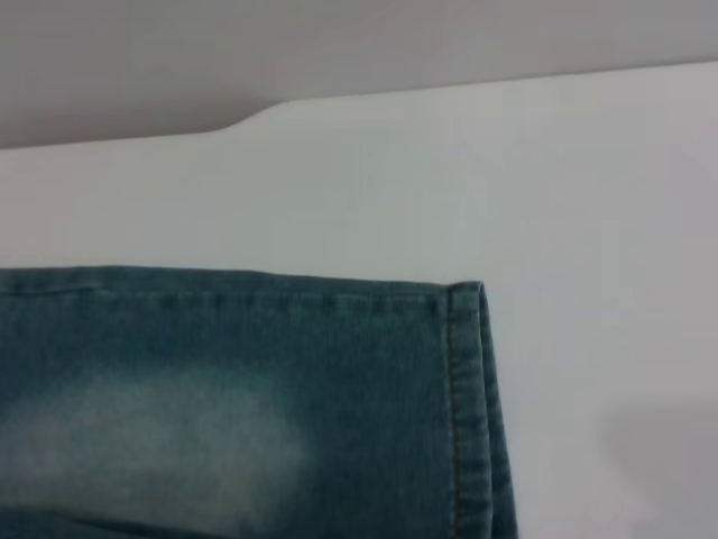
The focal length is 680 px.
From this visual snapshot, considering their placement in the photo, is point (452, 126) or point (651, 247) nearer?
point (651, 247)

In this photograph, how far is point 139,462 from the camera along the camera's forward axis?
0.34 meters

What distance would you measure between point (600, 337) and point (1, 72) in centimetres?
42.0

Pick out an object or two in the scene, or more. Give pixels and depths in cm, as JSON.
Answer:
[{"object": "leg end hem", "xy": [465, 403], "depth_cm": 32.6}]

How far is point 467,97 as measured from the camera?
1.504 feet

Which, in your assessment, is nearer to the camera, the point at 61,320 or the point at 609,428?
the point at 609,428

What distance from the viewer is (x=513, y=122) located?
438 millimetres

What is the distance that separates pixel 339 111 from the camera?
0.47 m

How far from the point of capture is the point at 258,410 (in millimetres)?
344

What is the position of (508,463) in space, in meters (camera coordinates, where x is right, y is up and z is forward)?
(0.065, -0.087, 0.311)

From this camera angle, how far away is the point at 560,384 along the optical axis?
0.33m

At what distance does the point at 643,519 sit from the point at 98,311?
0.993 feet

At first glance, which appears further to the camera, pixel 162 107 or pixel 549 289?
pixel 162 107

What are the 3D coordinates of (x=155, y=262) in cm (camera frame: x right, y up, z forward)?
(-12.8, 0.5, 41.2)

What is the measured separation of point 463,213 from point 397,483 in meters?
0.16

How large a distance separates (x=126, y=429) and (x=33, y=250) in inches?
6.04

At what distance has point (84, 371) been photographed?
1.224 feet

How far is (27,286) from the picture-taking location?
0.41 meters
